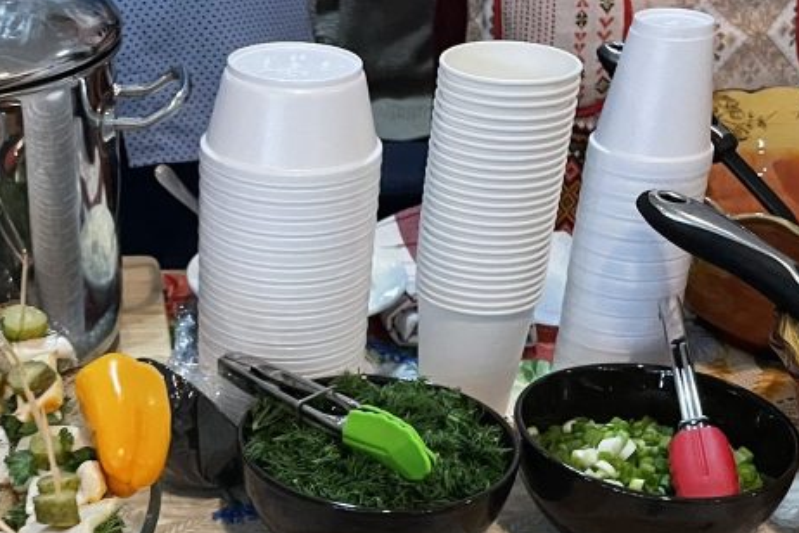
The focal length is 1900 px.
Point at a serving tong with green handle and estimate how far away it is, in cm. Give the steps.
Location: (338, 414)
Edge pixels: (222, 355), (434, 466)
Span in pixels = √((434 − 222)² + (466 − 355)²) = 239 px
Physical span ≈ 13.2 cm
Depth = focal length × physical span ÷ span in pixels = 1900 × 13.2 ÷ 239 = 104.9 cm
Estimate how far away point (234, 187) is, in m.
1.094
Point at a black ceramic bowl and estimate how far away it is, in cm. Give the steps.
Location: (637, 511)
Edge pixels: (523, 445), (789, 487)
Span in pixels = √((789 − 523)² + (487 − 445)²) = 269 px
Physical span ≈ 15.2 cm
Depth = focal length × physical span ÷ span in pixels = 1900 × 15.2 ÷ 269 = 107.4 cm
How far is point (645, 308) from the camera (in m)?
1.168
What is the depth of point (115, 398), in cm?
94.5
